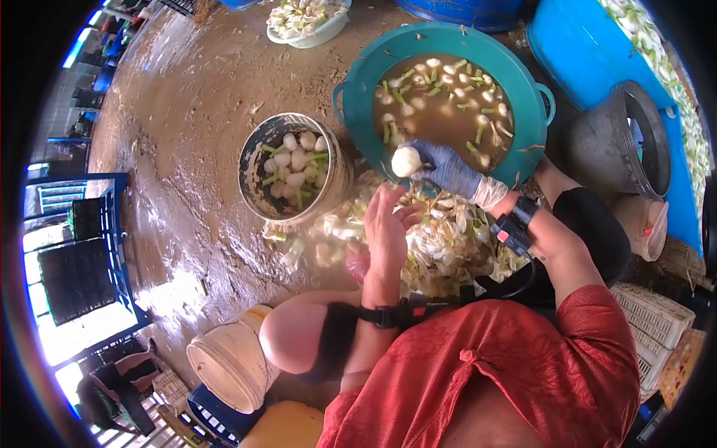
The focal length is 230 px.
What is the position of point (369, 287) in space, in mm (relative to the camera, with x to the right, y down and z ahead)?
(-6, 88, 328)

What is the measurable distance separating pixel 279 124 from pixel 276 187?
6.76 inches

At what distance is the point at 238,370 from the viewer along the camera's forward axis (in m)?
0.44

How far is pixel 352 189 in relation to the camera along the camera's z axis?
2.168 ft

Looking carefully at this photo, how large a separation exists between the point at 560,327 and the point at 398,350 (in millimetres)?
212

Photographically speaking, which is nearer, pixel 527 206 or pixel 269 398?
pixel 527 206

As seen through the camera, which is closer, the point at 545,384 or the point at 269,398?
the point at 545,384

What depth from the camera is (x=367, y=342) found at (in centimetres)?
31.4

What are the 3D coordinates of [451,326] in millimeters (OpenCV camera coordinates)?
(102, 131, 267)

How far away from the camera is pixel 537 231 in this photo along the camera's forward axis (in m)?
0.28

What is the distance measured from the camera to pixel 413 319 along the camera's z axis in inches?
13.27

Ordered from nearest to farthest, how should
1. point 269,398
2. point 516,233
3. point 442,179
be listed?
1. point 516,233
2. point 442,179
3. point 269,398

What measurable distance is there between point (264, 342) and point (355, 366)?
14.5 cm

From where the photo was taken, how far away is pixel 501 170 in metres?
0.53

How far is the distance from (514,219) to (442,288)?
1.029 feet

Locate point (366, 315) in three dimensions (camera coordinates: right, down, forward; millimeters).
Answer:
(-11, 135, 332)

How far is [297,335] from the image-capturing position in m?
0.30

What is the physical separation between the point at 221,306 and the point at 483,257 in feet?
3.37

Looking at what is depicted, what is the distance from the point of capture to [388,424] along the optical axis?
160mm

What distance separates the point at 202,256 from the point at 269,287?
377mm

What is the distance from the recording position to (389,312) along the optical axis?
324mm

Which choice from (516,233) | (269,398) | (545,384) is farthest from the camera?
(269,398)

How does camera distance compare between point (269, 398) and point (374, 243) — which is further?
point (269, 398)
